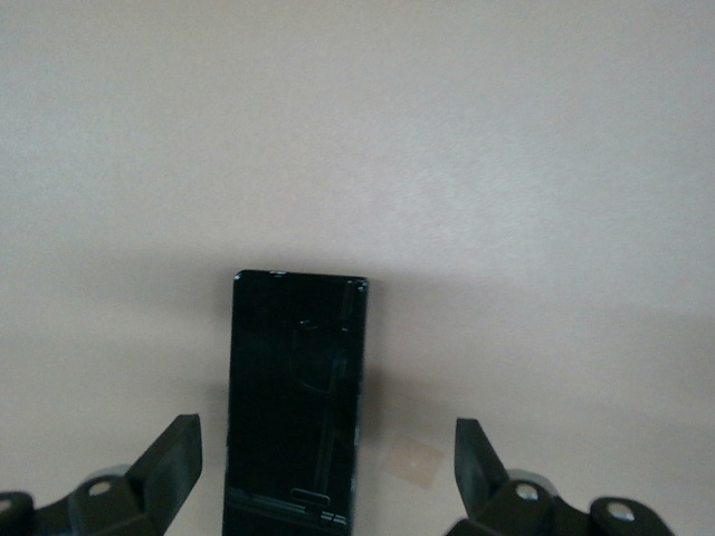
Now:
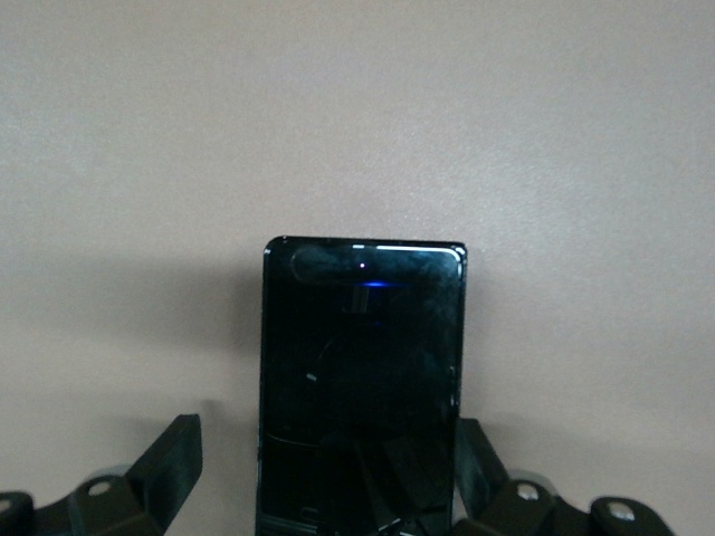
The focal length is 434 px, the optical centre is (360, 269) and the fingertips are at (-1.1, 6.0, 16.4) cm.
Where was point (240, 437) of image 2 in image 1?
[214, 392]
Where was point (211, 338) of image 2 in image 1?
[195, 309]
